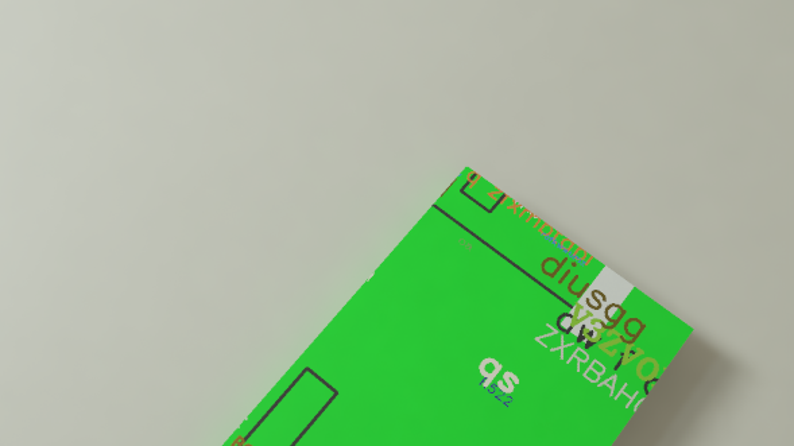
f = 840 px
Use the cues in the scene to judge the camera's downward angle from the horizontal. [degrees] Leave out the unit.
66
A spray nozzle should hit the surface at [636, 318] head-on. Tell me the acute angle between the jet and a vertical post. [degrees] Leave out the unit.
0
